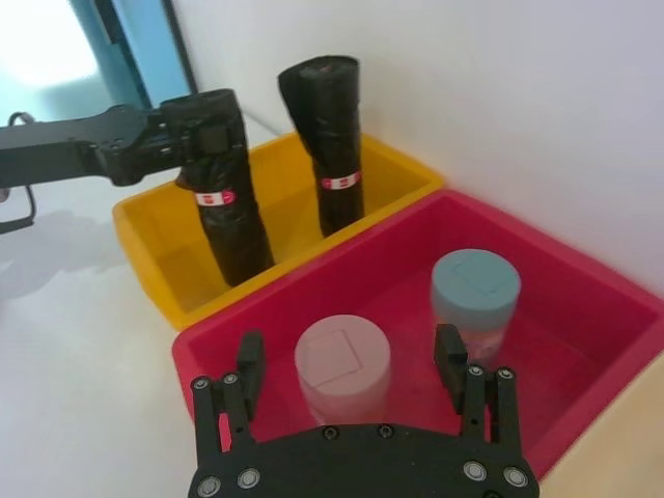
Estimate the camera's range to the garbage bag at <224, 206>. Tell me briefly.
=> The garbage bag at <224, 206> sits 30.2 cm from the camera.
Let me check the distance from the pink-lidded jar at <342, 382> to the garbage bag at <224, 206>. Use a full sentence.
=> Between the pink-lidded jar at <342, 382> and the garbage bag at <224, 206>, the distance is 16.7 cm.
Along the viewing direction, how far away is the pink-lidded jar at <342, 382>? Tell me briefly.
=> The depth of the pink-lidded jar at <342, 382> is 19.4 cm.
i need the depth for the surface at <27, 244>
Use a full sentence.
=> Seen from the camera, the surface at <27, 244> lies at a depth of 43.8 cm.
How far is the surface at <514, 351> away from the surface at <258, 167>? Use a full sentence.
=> The distance of the surface at <514, 351> from the surface at <258, 167> is about 28.2 cm.
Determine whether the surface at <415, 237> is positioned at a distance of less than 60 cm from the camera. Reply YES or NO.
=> YES
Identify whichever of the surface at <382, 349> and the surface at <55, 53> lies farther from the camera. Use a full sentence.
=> When the surface at <382, 349> and the surface at <55, 53> are compared by camera distance, the farther is the surface at <55, 53>.
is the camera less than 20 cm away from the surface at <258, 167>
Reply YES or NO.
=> NO
